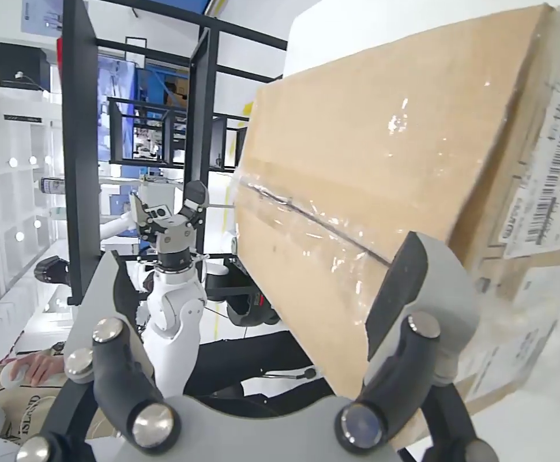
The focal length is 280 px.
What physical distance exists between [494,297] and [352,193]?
0.100 m

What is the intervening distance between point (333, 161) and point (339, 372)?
0.160 meters

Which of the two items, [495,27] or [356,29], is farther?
[356,29]

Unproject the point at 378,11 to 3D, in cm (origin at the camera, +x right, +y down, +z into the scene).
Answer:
(14.1, -31.6, 38.0)

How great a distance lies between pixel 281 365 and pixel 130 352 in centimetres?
103.4

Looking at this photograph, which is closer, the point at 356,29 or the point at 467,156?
the point at 467,156

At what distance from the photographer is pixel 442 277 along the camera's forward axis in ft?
0.251

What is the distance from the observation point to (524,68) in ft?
0.339

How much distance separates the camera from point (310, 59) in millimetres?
543

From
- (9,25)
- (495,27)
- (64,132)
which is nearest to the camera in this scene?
(495,27)

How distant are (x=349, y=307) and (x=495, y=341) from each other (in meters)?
0.091

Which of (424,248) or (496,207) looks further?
(496,207)

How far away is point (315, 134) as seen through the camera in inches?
9.20

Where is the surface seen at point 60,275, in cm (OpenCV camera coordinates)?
(-115.4, 24.0, 140.3)

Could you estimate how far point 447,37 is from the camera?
0.129 meters

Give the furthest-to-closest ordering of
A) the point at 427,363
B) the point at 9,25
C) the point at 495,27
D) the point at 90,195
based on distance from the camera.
the point at 9,25, the point at 90,195, the point at 495,27, the point at 427,363

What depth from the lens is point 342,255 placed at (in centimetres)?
20.2

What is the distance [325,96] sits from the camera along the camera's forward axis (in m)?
0.223

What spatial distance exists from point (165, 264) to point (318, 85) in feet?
1.296

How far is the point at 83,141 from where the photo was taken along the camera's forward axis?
0.702 m

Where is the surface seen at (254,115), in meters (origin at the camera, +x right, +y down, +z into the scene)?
(-0.036, -0.151, 0.363)

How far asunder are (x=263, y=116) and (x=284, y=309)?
8.86 inches

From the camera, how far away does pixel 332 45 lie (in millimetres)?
475
